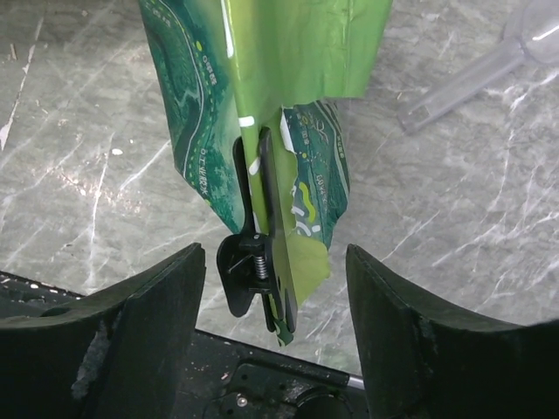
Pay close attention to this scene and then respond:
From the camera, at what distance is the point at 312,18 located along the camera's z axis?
148mm

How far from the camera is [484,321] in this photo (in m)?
0.068

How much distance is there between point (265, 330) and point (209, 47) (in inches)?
10.43

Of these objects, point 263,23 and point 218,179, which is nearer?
point 263,23

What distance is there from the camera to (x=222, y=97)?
0.175 meters

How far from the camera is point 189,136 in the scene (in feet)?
0.669

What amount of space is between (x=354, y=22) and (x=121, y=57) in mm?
212

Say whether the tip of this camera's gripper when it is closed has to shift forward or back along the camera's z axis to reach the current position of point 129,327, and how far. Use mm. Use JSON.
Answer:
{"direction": "back", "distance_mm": 70}

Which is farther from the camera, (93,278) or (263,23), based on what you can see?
(93,278)

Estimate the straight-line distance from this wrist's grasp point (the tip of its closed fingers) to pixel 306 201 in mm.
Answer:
56

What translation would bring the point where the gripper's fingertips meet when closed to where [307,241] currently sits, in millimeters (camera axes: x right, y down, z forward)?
(17, 0, 35)

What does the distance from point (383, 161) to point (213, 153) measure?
200 mm

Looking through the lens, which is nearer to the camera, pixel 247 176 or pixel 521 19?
pixel 247 176

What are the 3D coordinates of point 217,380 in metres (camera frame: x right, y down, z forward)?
(-0.069, 0.171, 0.339)

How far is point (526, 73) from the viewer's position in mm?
336

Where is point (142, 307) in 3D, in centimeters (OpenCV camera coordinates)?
(-3.6, 2.5, 8.6)

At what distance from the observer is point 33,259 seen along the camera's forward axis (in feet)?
0.977

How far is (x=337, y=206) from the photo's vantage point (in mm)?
228

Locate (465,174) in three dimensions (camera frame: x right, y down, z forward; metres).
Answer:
(0.182, -0.034, 0.344)

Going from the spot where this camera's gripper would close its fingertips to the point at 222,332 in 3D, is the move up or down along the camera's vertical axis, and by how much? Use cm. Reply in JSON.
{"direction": "down", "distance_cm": 10.3}

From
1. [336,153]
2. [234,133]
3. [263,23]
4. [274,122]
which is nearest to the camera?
[263,23]

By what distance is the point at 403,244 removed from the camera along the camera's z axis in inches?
13.65

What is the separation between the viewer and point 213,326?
0.331 metres

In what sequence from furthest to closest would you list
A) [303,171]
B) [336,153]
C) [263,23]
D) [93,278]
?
1. [93,278]
2. [336,153]
3. [303,171]
4. [263,23]

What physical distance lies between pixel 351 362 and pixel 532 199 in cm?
25.8

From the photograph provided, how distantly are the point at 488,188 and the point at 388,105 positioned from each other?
0.459ft

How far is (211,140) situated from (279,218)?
6.2 cm
